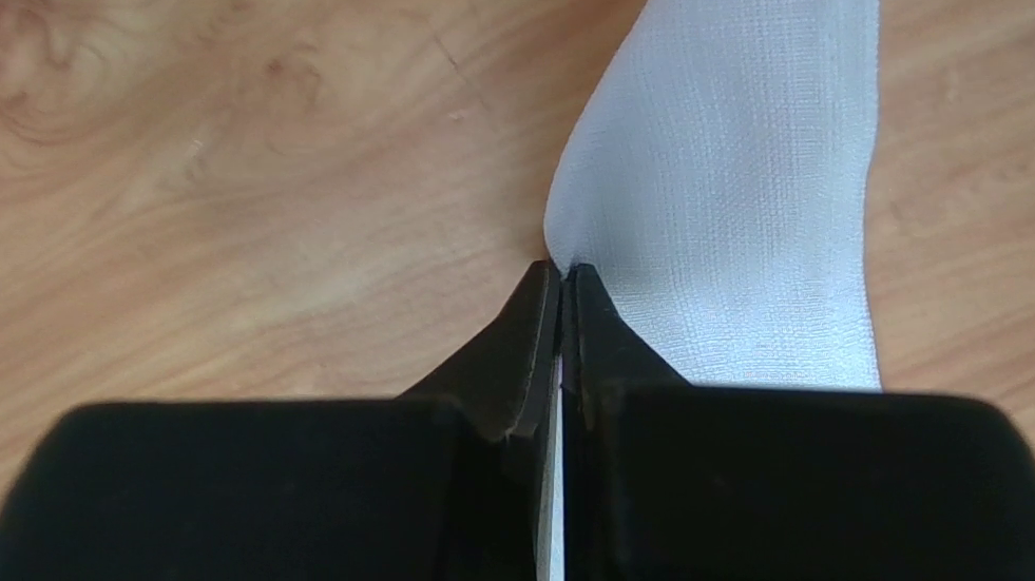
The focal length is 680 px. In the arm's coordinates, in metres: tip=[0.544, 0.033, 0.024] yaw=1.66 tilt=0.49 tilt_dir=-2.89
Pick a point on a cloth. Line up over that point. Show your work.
Cloth: pixel (710, 181)
Where the gripper would land: (558, 268)
Error right in the image: about 0.032 m
Error up in the image: about 0.023 m
Image right, in the arm's axes = (cos(yaw), sin(yaw)) = (cos(1.66), sin(1.66)) = (-0.089, 0.996)
Image up, in the arm's axes = (-sin(yaw), cos(yaw)) = (-0.996, -0.089)
Move = error right * image right + error up * image up = 0.032 * (-0.089, 0.996) + 0.023 * (-0.996, -0.089) = (-0.026, 0.030) m
Goal = tip + move = (0.544, 0.033) + (-0.026, 0.030) = (0.518, 0.063) m
Length of the move = sqrt((-0.026)^2 + 0.030^2) = 0.040 m
Already lined up (within 0.02 m)? 0.040 >= 0.02, so no
